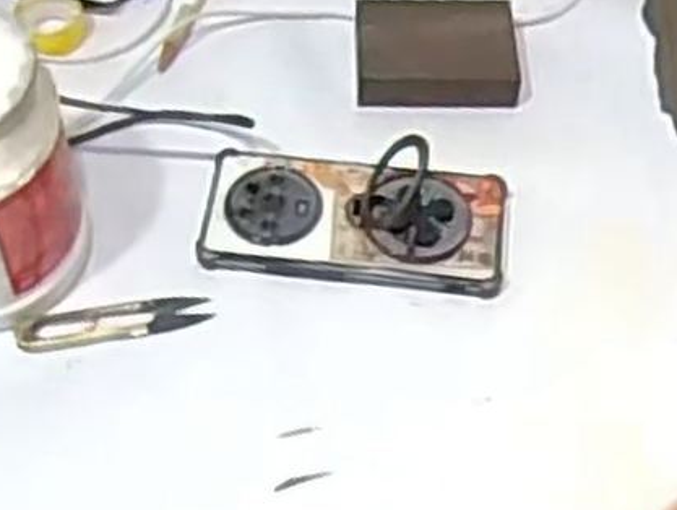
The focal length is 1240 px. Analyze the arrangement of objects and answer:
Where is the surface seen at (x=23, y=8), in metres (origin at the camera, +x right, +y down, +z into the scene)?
(-0.217, -0.170, 0.850)

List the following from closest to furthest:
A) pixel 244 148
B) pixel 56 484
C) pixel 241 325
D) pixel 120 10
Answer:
pixel 56 484
pixel 241 325
pixel 244 148
pixel 120 10

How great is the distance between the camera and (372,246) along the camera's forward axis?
2.313 feet

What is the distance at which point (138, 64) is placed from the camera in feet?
2.688

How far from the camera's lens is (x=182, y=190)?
2.495ft

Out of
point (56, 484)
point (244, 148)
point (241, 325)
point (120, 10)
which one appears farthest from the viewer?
point (120, 10)

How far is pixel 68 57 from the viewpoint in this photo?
82.2cm

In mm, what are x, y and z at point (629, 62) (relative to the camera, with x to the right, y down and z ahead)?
(194, -128, 832)

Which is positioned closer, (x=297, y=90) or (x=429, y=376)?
(x=429, y=376)

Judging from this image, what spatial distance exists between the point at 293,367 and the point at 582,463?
158mm

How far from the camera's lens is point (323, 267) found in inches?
27.68

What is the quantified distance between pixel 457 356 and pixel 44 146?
0.246 meters

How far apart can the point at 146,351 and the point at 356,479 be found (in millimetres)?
135

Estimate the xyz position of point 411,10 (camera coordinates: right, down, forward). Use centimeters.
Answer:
(4.9, -16.3, 82.7)

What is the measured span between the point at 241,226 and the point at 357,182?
0.074 meters

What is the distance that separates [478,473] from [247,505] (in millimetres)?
119

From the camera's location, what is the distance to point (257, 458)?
0.635 m

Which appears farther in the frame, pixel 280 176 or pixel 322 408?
pixel 280 176

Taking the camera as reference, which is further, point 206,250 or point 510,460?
point 206,250

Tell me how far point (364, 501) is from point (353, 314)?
0.112 metres

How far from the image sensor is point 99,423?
64.5 centimetres

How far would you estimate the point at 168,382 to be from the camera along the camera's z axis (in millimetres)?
662

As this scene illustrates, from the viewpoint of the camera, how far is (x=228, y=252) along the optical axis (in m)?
0.709
